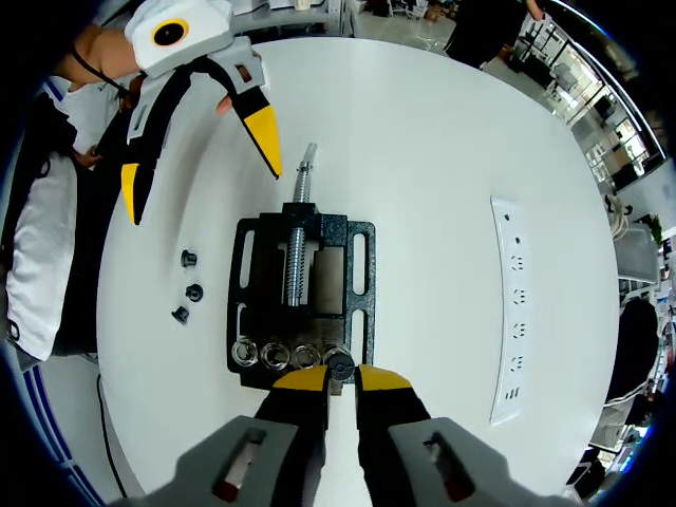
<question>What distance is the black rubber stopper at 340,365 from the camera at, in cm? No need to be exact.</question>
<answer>about 13 cm</answer>
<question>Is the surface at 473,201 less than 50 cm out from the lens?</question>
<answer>yes</answer>
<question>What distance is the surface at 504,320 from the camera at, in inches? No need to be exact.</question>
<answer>about 8 in</answer>
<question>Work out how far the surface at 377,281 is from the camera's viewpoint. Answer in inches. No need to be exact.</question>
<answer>about 8 in</answer>
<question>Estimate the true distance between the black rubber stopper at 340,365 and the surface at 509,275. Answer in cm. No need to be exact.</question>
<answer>about 23 cm</answer>
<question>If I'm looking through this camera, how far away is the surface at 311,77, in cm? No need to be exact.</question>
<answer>about 27 cm</answer>
